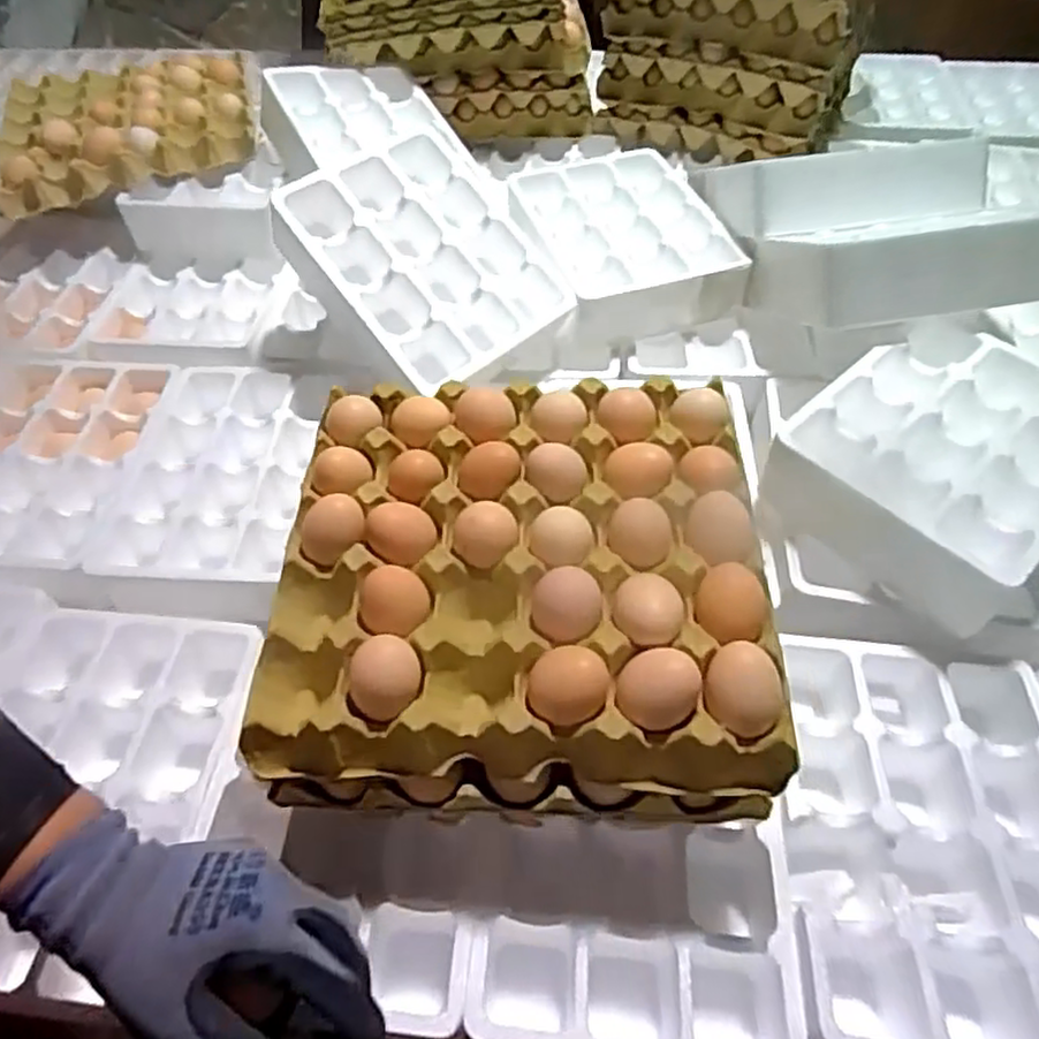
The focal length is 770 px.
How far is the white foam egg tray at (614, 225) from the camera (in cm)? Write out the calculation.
Opposite edges: (511, 178), (749, 264)
Real size: about 27.1 cm
Size in pixels = sqrt((749 - 511)^2 + (264 - 178)^2) = 253 px
Depth = focal length * real size / size in pixels = 770 * 27.1 / 253 = 82.5 cm
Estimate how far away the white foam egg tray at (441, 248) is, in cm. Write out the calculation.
Opposite edges: (351, 161), (494, 375)
Real size: about 24.8 cm
Size in pixels = sqrt((494 - 351)^2 + (375 - 161)^2) = 257 px
Depth = focal length * real size / size in pixels = 770 * 24.8 / 257 = 74.3 cm
